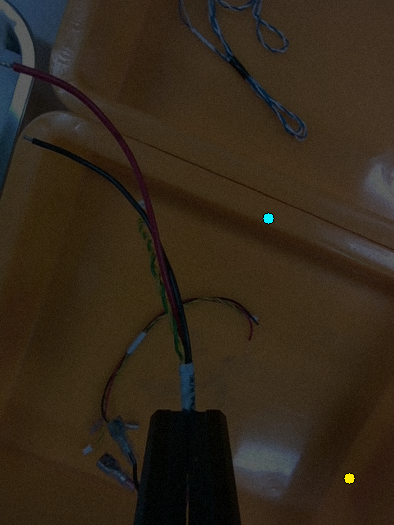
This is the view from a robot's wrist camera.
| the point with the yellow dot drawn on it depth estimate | 276mm |
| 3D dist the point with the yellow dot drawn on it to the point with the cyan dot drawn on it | 248mm |
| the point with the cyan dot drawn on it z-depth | 187mm |
